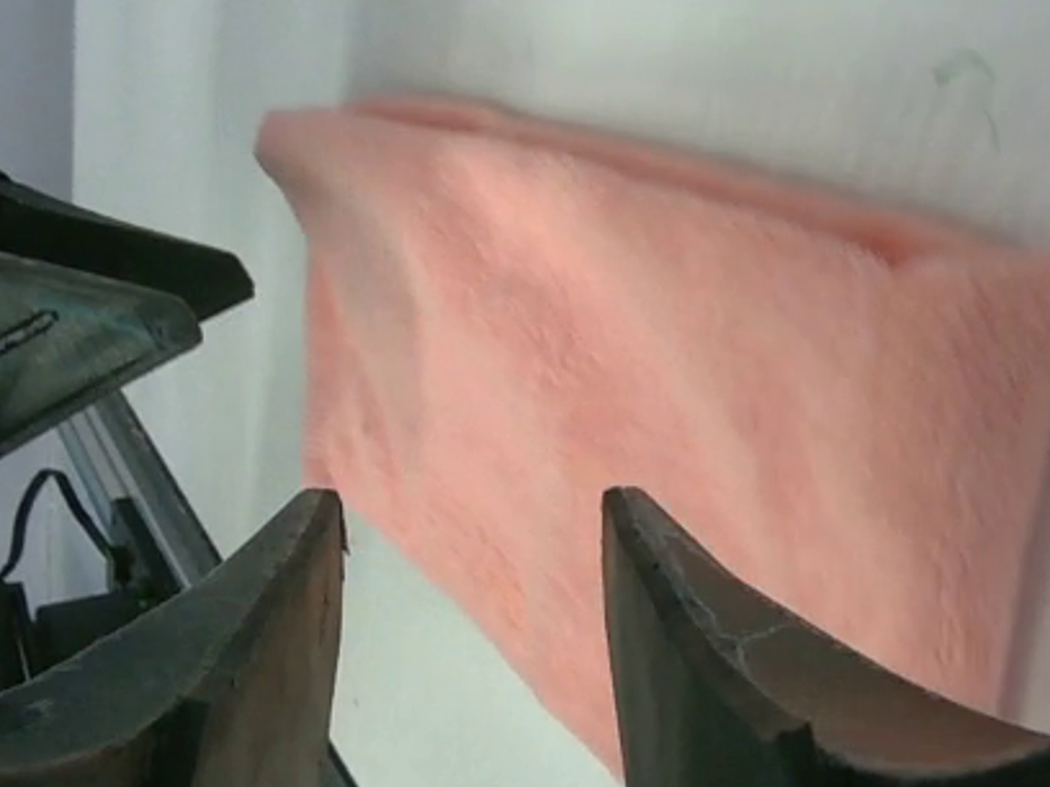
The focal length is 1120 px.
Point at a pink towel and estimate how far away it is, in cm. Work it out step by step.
Location: (611, 312)
Edges: (568, 725), (682, 157)
Size in the image = √((682 − 568)² + (725 − 157)²) = 579 px
Actual size ≈ 13.5 cm
Depth = focal length × actual size ÷ size in the image = 1120 × 13.5 ÷ 579 = 26.1 cm
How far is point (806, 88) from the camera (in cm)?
20.8
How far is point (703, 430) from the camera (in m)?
0.22
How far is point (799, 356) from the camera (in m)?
0.20
